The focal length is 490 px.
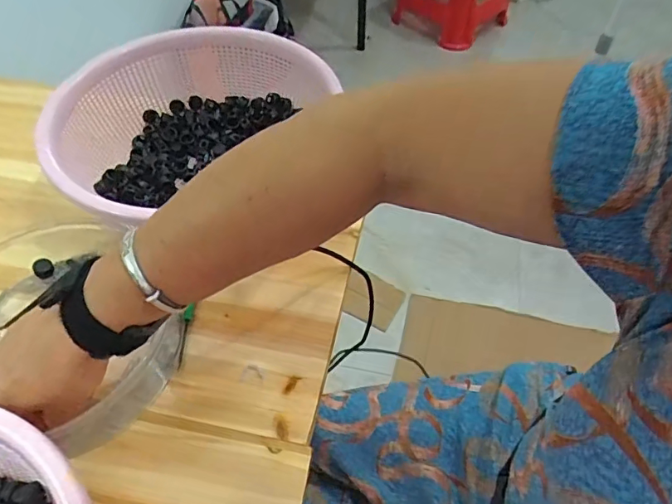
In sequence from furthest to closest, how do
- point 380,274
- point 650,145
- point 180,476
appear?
point 380,274, point 180,476, point 650,145

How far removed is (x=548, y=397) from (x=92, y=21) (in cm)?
193.2

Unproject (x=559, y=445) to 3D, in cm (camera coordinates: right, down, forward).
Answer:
(13.2, 11.4, 29.2)

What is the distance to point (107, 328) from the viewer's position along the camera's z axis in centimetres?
29.2

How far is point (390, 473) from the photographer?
22.93 inches

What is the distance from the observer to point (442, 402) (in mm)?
618

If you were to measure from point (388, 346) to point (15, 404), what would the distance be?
113.1 cm

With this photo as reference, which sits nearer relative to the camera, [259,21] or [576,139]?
[576,139]

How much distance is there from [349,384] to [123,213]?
0.944m

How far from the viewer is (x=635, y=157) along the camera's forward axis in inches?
7.96

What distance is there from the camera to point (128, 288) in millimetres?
287

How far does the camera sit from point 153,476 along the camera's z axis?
14.55 inches

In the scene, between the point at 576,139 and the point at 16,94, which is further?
the point at 16,94

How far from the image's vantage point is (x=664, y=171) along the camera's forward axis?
198 mm

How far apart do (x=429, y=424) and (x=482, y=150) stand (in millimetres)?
437

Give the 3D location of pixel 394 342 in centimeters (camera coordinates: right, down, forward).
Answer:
(16.3, 25.4, 138.0)

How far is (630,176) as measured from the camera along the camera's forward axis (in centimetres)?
20.6

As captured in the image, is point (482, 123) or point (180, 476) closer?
point (482, 123)

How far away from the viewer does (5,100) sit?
0.624 m

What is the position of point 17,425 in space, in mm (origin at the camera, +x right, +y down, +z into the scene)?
(-191, 104, 296)

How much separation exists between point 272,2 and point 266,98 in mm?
1668

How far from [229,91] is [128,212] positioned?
26.1cm

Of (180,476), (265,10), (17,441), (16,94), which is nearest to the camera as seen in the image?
(17,441)
